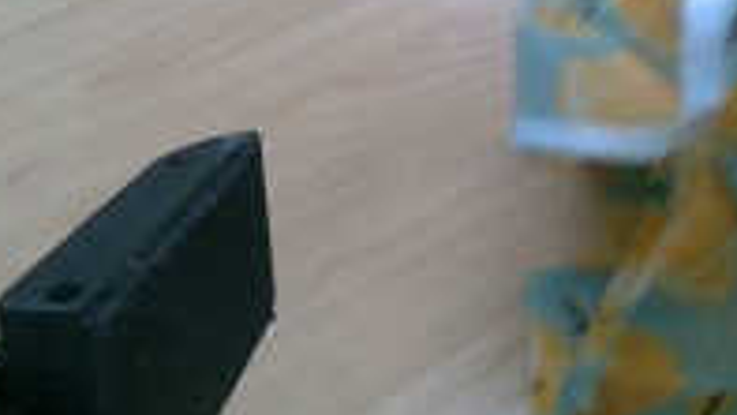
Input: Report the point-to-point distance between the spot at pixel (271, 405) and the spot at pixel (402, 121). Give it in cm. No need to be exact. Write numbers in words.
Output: ten centimetres
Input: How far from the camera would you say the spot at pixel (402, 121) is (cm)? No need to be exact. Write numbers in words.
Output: twenty-seven centimetres
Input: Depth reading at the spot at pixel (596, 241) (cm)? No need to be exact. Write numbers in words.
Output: twenty-three centimetres
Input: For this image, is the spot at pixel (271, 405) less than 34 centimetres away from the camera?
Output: yep
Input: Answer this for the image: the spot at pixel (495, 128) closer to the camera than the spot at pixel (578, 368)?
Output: nope
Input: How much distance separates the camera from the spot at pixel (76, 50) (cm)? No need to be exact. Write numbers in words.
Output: thirty-two centimetres
